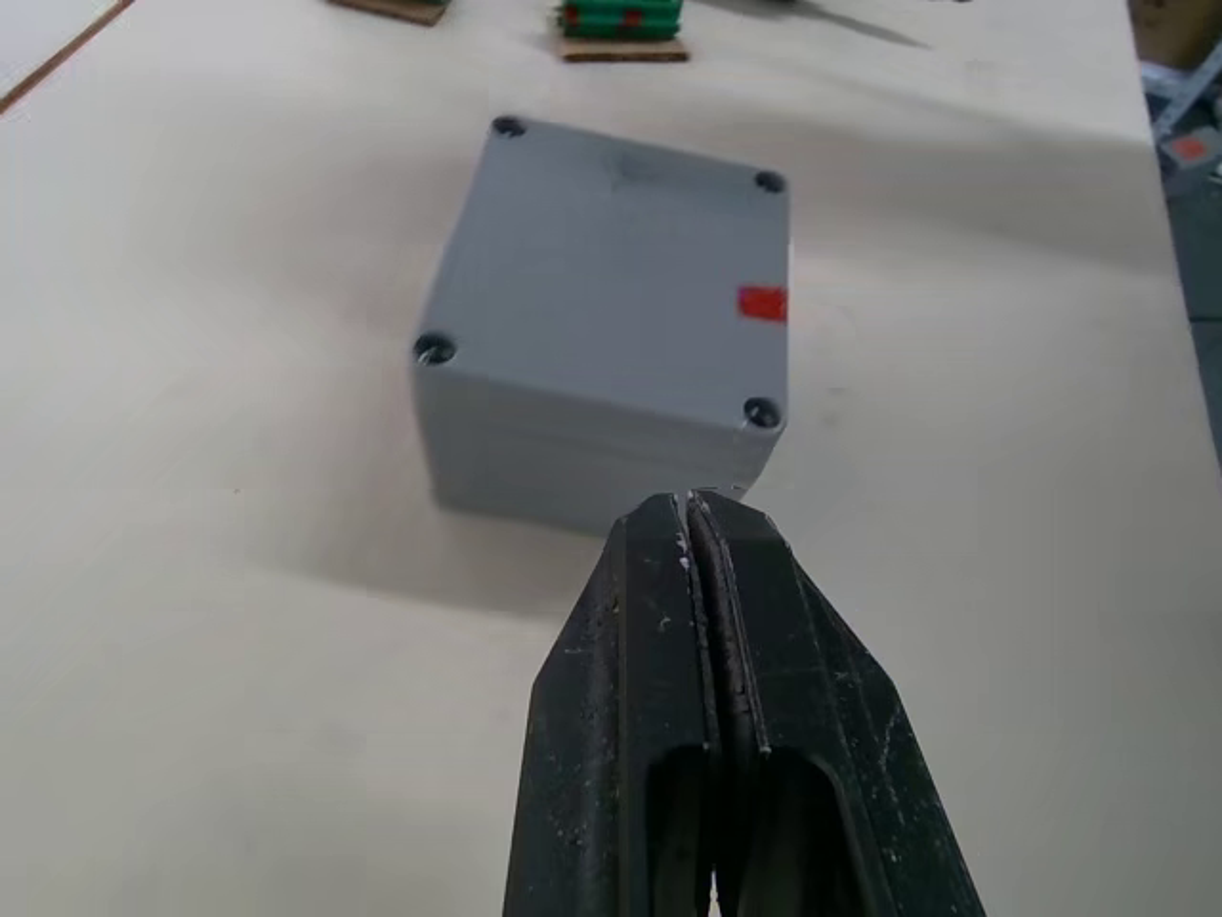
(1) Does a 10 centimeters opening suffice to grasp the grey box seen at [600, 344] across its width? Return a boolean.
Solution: True
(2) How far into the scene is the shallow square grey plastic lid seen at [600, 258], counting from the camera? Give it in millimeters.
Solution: 154 millimeters
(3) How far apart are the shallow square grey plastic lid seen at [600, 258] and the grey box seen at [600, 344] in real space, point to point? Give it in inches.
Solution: 0.9 inches
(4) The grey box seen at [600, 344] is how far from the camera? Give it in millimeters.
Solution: 143 millimeters
